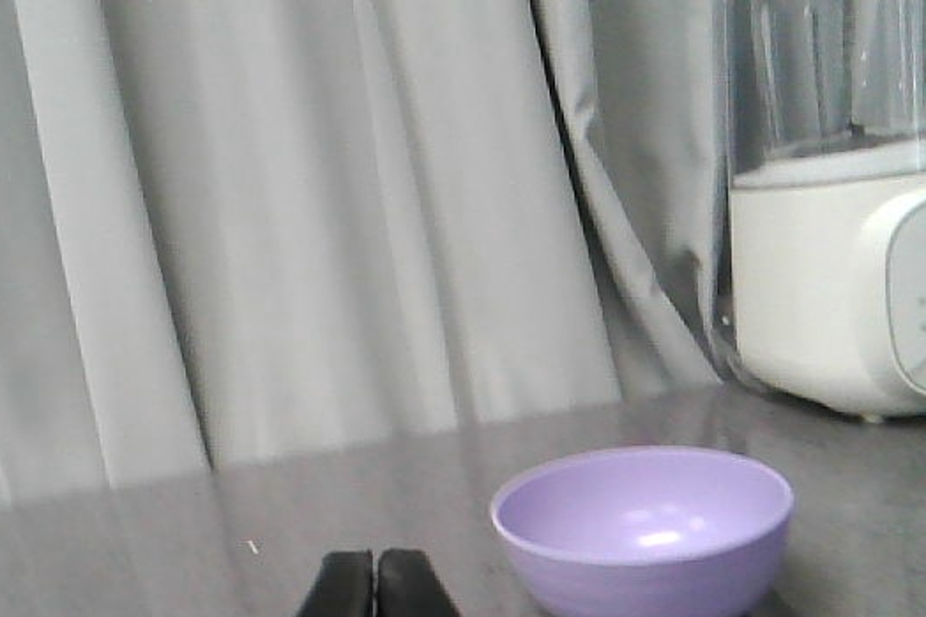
Tell me the along-axis distance from the gripper's tips to the lavender bowl. Answer in metres. Answer: 0.310 meters
Should you shift left or right to be lined up with the lavender bowl? Answer: right
